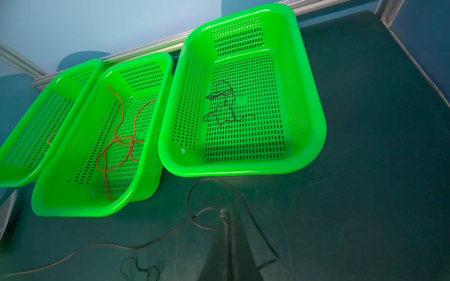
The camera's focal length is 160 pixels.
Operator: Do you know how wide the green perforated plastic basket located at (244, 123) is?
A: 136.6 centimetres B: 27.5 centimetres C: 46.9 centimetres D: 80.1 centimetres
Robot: B
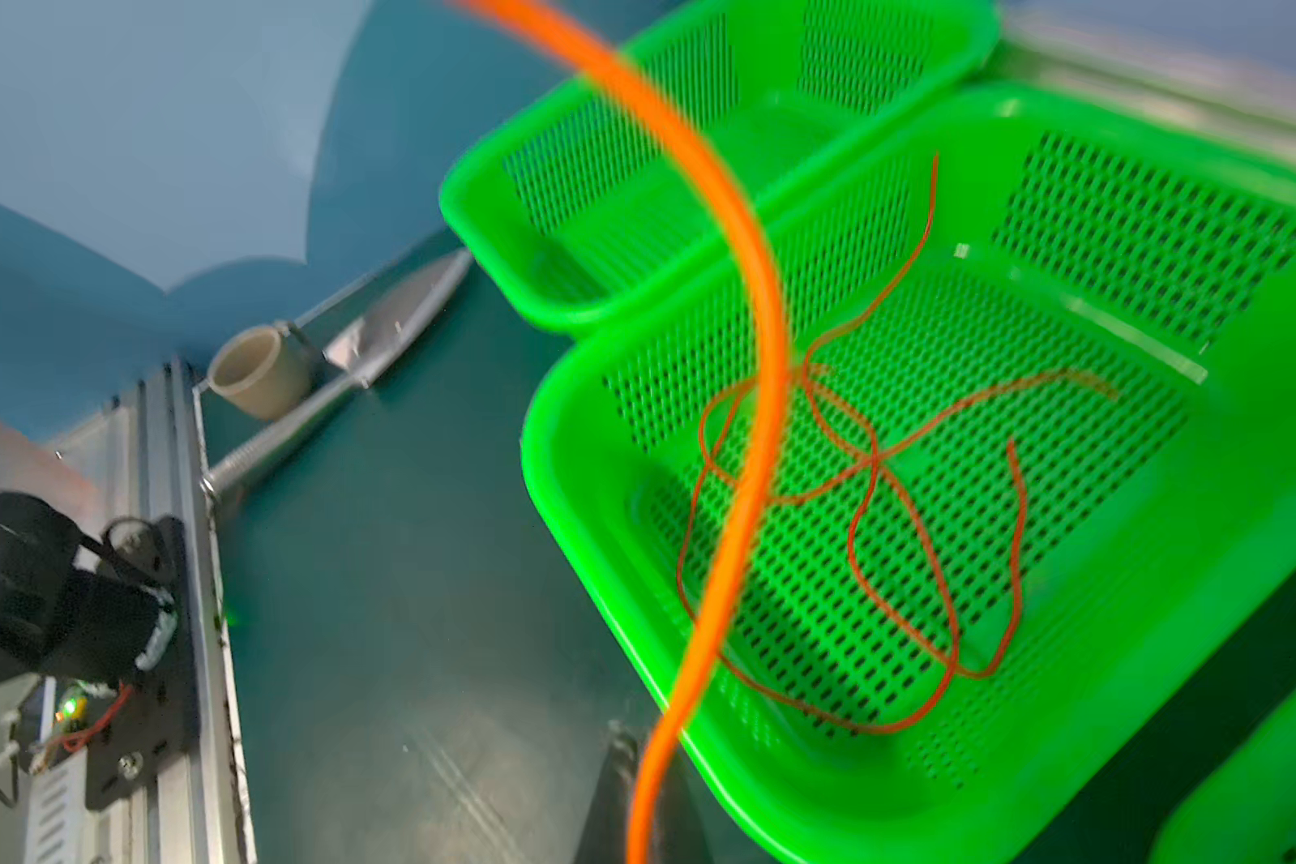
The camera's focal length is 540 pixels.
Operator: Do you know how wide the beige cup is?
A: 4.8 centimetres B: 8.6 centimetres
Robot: B
